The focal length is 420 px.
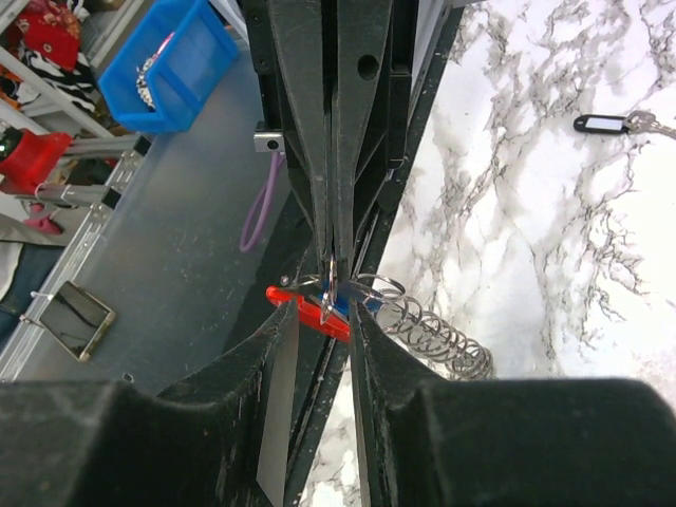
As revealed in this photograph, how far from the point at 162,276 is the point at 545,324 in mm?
488

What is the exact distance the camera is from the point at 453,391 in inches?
1.33

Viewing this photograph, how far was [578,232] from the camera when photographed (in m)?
0.358

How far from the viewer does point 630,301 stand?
317 millimetres

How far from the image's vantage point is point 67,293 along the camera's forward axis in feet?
2.161

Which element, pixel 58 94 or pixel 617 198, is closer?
pixel 617 198

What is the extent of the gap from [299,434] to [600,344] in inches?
10.60

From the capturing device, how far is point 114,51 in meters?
1.783

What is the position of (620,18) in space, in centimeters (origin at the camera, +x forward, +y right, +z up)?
(44.1, 30.1, 25.5)

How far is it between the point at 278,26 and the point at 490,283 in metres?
0.292

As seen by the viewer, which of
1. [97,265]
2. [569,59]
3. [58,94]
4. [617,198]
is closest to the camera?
[617,198]

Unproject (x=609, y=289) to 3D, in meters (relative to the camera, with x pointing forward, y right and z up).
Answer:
(0.327, 0.214, -0.027)

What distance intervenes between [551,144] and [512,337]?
20.2 centimetres

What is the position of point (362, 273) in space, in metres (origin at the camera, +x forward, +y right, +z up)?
(0.441, 0.023, -0.018)

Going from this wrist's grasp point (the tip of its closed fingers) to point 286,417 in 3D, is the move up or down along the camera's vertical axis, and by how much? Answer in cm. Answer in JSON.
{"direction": "down", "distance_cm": 2.6}

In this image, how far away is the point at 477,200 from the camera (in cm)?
41.7

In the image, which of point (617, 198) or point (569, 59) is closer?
point (617, 198)

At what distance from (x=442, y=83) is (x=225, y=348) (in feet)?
1.356

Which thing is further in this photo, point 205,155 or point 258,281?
point 205,155

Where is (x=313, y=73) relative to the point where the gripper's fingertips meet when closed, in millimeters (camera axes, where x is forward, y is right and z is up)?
(9, -4, 89)

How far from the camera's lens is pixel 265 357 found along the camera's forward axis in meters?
0.095

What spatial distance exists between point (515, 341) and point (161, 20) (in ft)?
2.744

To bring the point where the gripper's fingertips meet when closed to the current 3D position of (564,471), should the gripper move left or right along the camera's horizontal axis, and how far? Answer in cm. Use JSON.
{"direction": "right", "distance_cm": 2.2}

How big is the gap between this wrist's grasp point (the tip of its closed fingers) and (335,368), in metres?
0.271

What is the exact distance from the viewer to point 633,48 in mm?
417

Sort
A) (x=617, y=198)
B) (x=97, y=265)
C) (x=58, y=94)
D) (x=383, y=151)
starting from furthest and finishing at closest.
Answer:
(x=58, y=94) → (x=97, y=265) → (x=617, y=198) → (x=383, y=151)

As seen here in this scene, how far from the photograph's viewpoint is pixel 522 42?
0.487m
